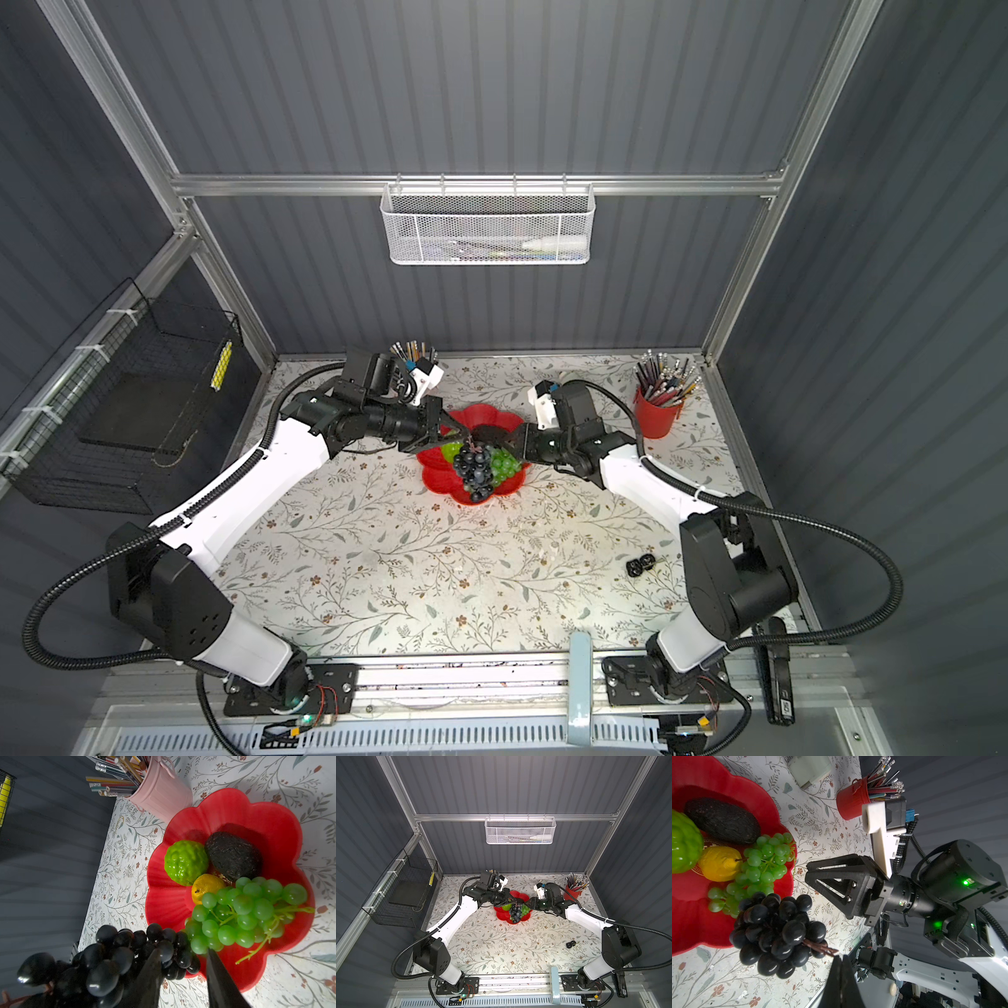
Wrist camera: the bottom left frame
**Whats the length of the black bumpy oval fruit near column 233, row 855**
About 8.2 centimetres

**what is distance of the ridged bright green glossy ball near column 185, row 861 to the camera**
About 21.4 centimetres

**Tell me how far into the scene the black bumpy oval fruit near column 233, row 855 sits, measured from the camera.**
About 17.6 centimetres

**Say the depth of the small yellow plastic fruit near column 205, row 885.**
About 19.8 centimetres

